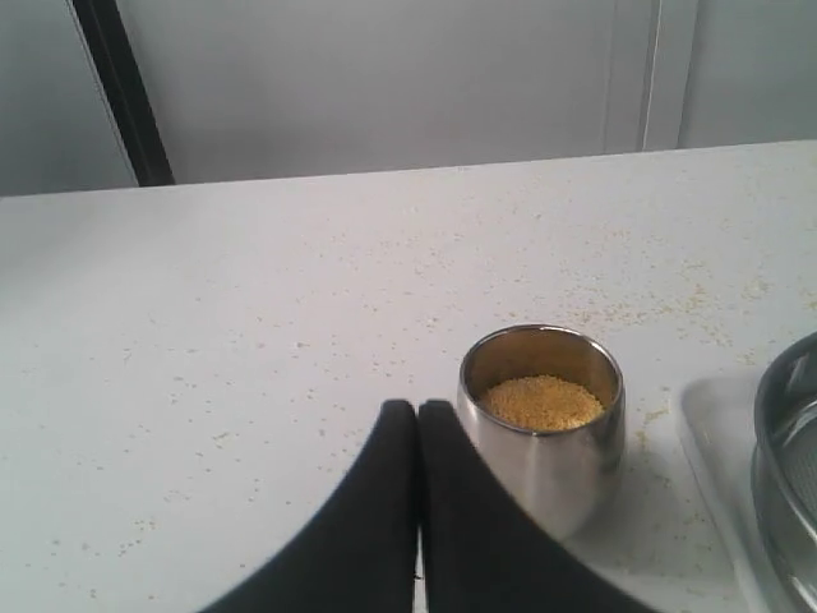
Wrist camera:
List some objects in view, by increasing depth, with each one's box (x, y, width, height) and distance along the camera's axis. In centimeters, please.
1. metal cup: [457, 324, 169, 215]; 24.4 cm
2. white plastic tray: [673, 372, 124, 241]; 32.8 cm

